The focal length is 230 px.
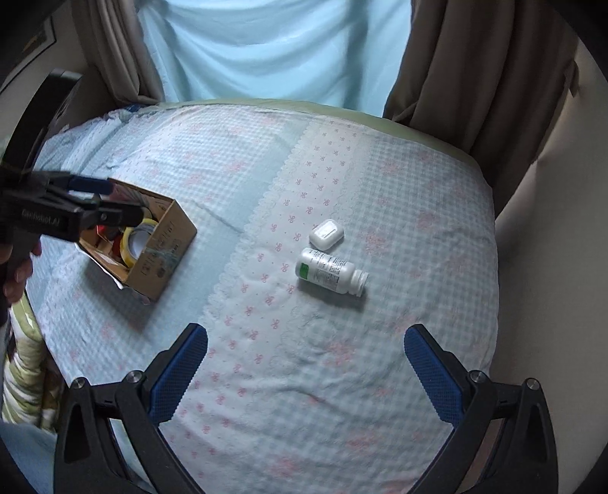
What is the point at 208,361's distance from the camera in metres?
0.321

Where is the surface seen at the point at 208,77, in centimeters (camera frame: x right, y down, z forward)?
(-47.2, -90.3, 81.3)

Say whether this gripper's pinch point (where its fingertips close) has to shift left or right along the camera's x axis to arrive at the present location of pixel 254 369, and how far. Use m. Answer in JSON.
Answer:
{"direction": "left", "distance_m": 0.076}

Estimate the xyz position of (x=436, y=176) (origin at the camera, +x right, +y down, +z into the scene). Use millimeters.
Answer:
(310, -195, 458)

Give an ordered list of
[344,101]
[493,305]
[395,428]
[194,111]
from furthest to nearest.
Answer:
[344,101]
[194,111]
[493,305]
[395,428]

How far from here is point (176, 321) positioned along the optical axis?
13.94 inches

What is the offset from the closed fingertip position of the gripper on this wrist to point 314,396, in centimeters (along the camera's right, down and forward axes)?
(1.4, 15.8, 16.4)

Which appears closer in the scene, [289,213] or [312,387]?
[312,387]

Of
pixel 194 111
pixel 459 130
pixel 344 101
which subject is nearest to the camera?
pixel 459 130

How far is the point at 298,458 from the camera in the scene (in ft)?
0.801

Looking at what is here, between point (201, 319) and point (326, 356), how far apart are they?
21.3 cm

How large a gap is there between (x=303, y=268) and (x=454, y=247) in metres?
0.296

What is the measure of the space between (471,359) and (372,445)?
212 millimetres

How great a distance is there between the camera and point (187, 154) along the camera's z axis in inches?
21.44

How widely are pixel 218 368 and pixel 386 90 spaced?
3.181 feet

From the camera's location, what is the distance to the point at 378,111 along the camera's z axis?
2.470 ft

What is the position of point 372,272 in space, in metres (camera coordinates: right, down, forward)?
(0.111, 0.020, 0.372)

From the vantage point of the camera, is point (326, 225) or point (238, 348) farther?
point (326, 225)

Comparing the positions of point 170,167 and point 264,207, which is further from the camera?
point 170,167

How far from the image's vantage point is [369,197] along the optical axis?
44.0 centimetres

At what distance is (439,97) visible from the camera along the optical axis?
435 mm

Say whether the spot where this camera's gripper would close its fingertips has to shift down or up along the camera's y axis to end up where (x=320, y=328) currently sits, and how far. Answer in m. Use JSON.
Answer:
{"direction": "down", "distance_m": 0.067}

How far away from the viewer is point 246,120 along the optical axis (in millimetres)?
590

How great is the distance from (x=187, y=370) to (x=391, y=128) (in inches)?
26.93

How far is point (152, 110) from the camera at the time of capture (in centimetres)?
73.7

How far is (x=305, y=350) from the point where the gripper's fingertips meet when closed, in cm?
22.1

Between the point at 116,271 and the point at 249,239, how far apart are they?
25.7 cm
